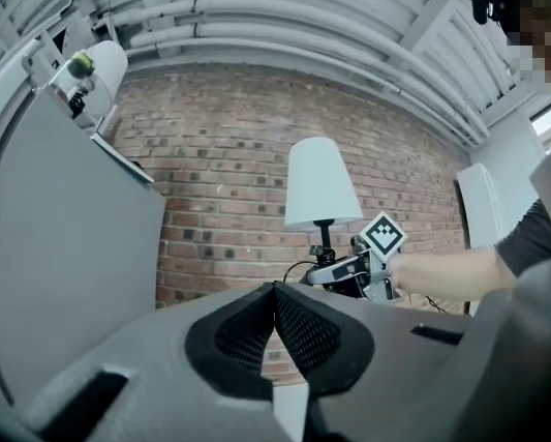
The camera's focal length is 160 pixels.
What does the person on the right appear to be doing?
Handling a device with a square marker
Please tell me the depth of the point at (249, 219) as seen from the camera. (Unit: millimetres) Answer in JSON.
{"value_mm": 593}
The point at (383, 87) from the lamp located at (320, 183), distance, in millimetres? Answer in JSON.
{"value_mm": 1559}
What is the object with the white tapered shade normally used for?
Providing light
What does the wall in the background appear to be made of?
Brick
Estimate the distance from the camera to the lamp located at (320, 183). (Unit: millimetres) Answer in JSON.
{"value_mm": 277}
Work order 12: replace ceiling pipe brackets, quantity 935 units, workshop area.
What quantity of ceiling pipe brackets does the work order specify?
935 units
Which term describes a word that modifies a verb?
Adverb
